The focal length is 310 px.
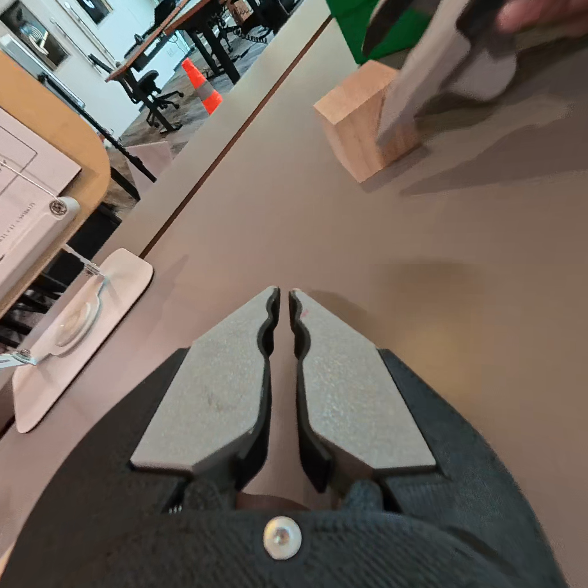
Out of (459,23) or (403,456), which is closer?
(403,456)

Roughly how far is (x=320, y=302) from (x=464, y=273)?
3.31 inches

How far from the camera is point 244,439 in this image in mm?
66

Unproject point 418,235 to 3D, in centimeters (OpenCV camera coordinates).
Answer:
(7.7, -3.5, 20.0)

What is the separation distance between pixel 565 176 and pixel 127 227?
20.75 inches

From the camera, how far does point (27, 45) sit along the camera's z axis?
16.415 feet

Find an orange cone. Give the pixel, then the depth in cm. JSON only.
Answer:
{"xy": [205, 86], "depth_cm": 165.1}

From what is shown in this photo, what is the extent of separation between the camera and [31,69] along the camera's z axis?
1.325 m

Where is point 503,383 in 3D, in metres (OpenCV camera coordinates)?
(0.089, 0.039, 0.132)

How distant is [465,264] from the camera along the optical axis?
0.173 m

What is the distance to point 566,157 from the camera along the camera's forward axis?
179 mm

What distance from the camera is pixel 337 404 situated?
0.076 m

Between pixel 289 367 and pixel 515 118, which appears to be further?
pixel 515 118

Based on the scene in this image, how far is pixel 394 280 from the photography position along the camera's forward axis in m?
0.190

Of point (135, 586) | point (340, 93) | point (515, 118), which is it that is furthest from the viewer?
point (340, 93)

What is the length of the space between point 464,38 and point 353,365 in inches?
6.86

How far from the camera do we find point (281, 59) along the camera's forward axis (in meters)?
0.551

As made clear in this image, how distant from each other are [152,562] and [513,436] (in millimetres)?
133
